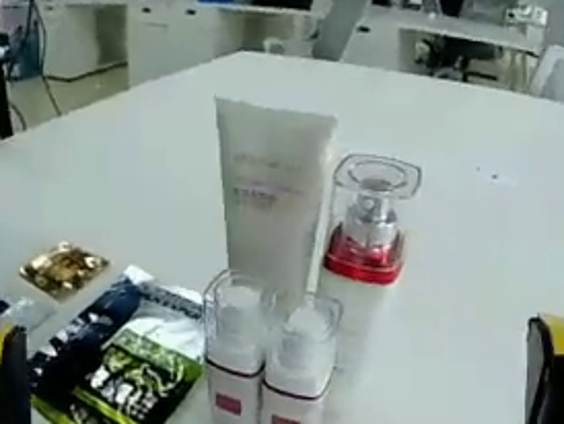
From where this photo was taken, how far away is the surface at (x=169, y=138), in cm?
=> 64.7 centimeters
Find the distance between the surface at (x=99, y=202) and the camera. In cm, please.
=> 47.4 centimeters
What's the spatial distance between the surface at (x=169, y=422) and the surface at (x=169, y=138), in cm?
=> 47.8 centimeters
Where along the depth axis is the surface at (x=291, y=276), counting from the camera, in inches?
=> 9.2 inches
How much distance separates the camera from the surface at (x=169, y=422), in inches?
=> 9.9 inches
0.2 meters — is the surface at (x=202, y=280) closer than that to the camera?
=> no
